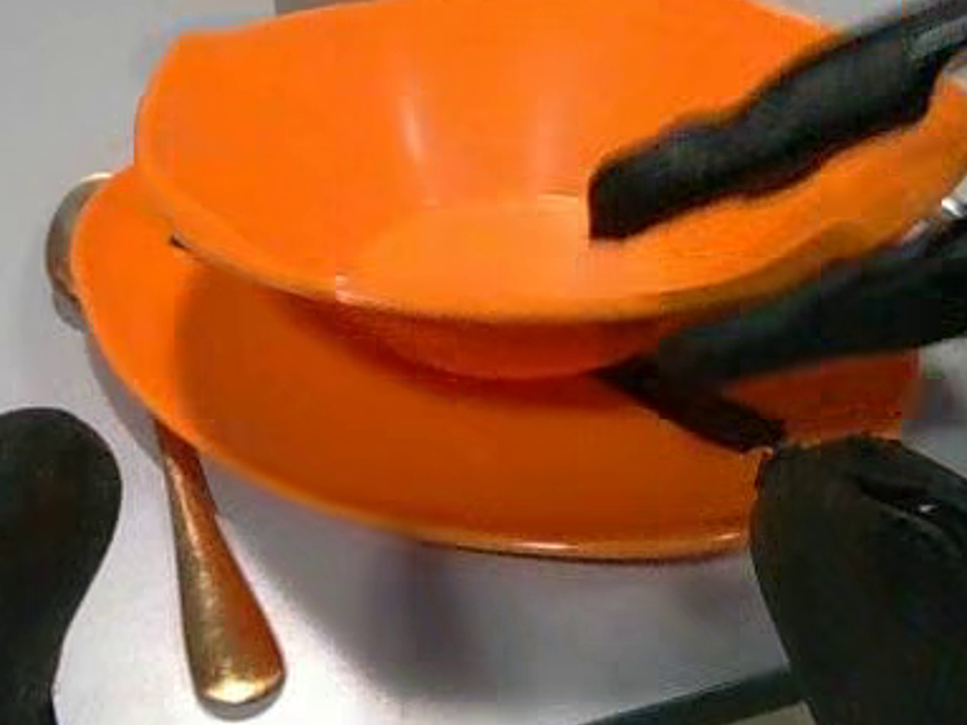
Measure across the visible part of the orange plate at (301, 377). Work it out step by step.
Real span ≈ 16.2 cm
Opposite edges: (74, 277), (700, 552)
Span in the image = √((700 - 74)² + (552 - 277)²) = 684 px
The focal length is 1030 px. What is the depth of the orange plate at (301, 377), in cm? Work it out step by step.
Distance from the camera = focal length · real span / span in the image = 1030 · 16.2 / 684 = 24.4 cm
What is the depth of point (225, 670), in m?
0.206
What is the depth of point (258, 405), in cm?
24.8
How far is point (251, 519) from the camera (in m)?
0.234
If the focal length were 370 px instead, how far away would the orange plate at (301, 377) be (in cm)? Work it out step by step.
Distance from the camera = focal length · real span / span in the image = 370 · 16.2 / 684 = 8.8 cm
